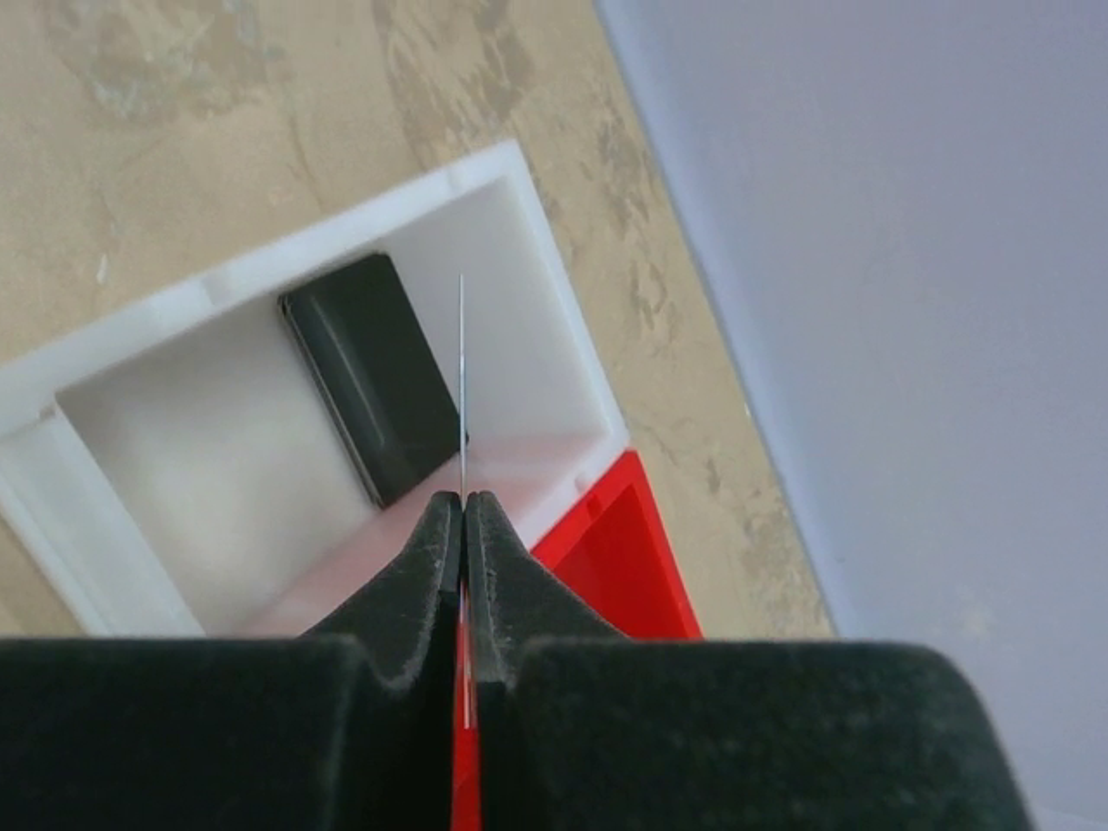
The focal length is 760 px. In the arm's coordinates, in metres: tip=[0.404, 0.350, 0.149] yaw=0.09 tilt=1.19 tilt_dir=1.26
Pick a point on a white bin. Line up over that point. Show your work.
White bin: at (225, 298)
Going straight down, the gripper lands at: (182, 511)
Error right in the picture ≈ -0.024 m (measured in the arm's xy plane; from this camera angle, the point appears right of the landing spot)
Error up in the picture ≈ 0.050 m
Picture right, in the arm's axes = (cos(yaw), sin(yaw)) = (cos(0.09), sin(0.09)) = (0.996, 0.090)
Picture up, in the arm's axes = (-sin(yaw), cos(yaw)) = (-0.090, 0.996)
Move = error right * picture right + error up * picture up = -0.024 * (0.996, 0.090) + 0.050 * (-0.090, 0.996) = (-0.028, 0.048) m
Goal = tip + move = (0.404, 0.350) + (-0.028, 0.048) = (0.376, 0.398) m
Distance to move = sqrt((-0.028)^2 + 0.048^2) = 0.056 m
Lined up already (within 0.02 m)? 0.056 >= 0.02, so no
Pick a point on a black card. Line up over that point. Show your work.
Black card: at (378, 373)
Going straight down, the gripper lands at: (182, 511)
Error right in the picture ≈ 0.072 m
Error up in the picture ≈ 0.055 m
Picture right, in the arm's axes = (cos(yaw), sin(yaw)) = (cos(0.09), sin(0.09)) = (0.996, 0.090)
Picture up, in the arm's axes = (-sin(yaw), cos(yaw)) = (-0.090, 0.996)
Move = error right * picture right + error up * picture up = 0.072 * (0.996, 0.090) + 0.055 * (-0.090, 0.996) = (0.067, 0.061) m
Goal = tip + move = (0.404, 0.350) + (0.067, 0.061) = (0.471, 0.411) m
Distance to move = sqrt(0.067^2 + 0.061^2) = 0.091 m
Lined up already (within 0.02 m)? 0.091 >= 0.02, so no
